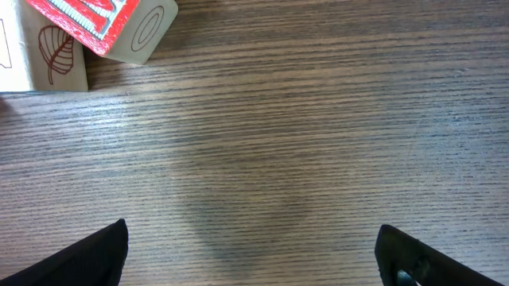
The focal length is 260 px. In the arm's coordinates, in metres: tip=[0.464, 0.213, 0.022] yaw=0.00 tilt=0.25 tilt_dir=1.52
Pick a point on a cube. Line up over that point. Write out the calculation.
Cube: at (121, 27)
Where the gripper would land: (251, 203)
Error right in the image ≈ -0.041 m
Error up in the image ≈ 0.072 m
Image right, in the arm's axes = (cos(yaw), sin(yaw)) = (cos(0.00), sin(0.00)) = (1.000, 0.000)
Image up, in the arm's axes = (-sin(yaw), cos(yaw)) = (0.000, 1.000)
Move = error right × image right + error up × image up = -0.041 × (1.000, 0.000) + 0.072 × (0.000, 1.000) = (-0.041, 0.072) m
New position = tip + move = (0.464, 0.213) + (-0.041, 0.072) = (0.423, 0.285) m
Length of the move = √((-0.041)² + 0.072²) = 0.083 m
Lined up already (within 0.02 m)? 0.083 ≥ 0.02, so no
